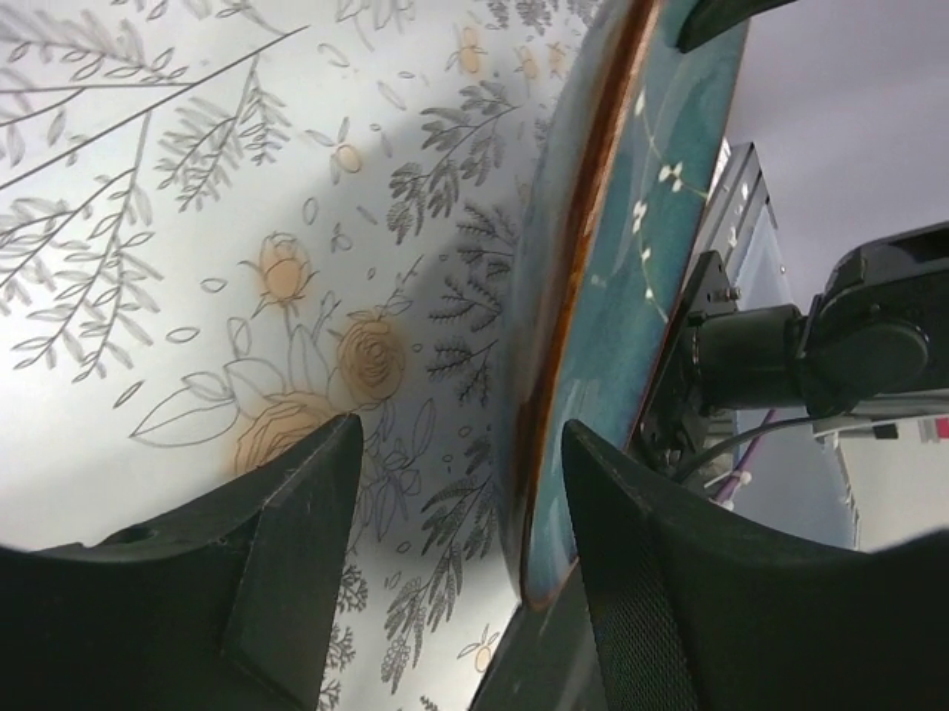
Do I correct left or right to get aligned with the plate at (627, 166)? Right.
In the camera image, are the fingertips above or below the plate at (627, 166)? Below.
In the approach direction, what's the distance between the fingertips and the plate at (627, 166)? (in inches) 3.6 in.
